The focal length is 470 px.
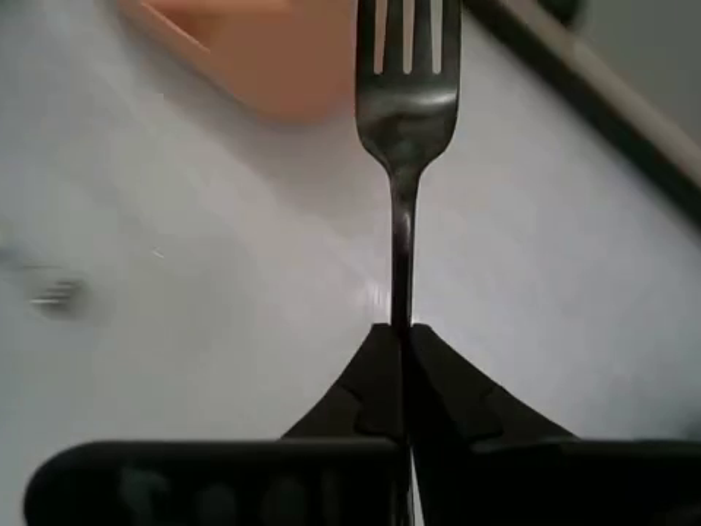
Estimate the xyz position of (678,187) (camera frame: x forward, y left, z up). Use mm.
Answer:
(291, -205, 47)

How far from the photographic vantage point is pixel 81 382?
0.284 metres

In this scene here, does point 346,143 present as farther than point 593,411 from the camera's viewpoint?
Yes

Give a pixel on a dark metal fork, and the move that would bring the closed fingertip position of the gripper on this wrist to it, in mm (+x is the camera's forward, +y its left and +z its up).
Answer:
(408, 88), offset (-2, -1, 58)

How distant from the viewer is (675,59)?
0.321 meters

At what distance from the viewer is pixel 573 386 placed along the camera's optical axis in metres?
0.264

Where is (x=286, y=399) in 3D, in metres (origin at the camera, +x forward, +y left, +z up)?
(0.275, 0.037, -0.079)

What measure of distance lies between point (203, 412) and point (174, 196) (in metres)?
0.141

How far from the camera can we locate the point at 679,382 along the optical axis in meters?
0.259

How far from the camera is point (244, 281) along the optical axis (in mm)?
297

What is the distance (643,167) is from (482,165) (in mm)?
101

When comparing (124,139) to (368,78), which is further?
(124,139)

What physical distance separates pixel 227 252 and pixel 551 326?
203 millimetres

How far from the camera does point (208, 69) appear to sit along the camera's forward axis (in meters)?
0.306

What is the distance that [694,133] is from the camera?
30.0 centimetres

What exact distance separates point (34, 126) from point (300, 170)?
0.194 meters

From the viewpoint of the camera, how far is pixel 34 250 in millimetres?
309
